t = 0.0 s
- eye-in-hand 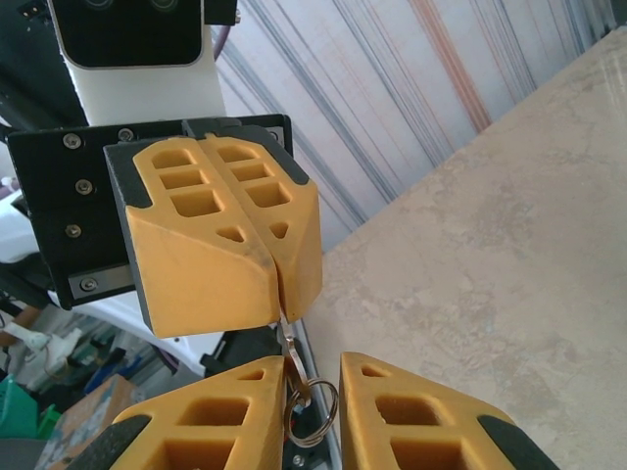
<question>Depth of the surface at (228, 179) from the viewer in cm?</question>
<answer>10.6</answer>
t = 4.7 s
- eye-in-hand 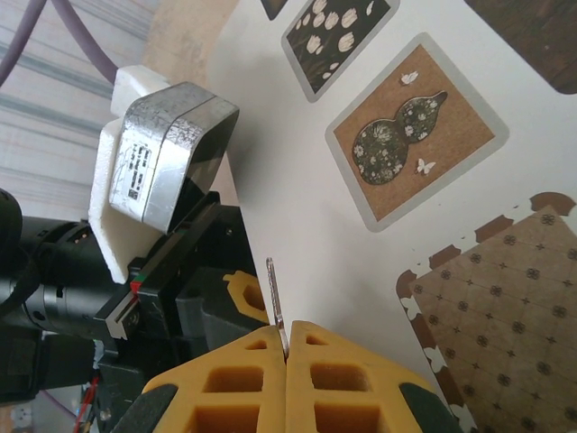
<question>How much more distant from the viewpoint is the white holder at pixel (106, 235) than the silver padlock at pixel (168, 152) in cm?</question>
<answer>2.2</answer>
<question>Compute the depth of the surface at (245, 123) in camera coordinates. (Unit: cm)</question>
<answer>15.7</answer>
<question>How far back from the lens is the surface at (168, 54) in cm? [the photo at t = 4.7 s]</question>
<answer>47.5</answer>
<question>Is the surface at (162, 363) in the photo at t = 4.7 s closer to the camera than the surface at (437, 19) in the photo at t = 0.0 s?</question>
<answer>yes</answer>
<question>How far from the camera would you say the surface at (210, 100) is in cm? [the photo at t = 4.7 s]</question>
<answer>12.0</answer>
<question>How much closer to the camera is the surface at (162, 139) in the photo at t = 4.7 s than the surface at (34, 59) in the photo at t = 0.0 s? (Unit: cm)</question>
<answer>7.3</answer>
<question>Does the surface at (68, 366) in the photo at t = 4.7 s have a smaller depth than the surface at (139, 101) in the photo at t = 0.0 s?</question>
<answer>no</answer>
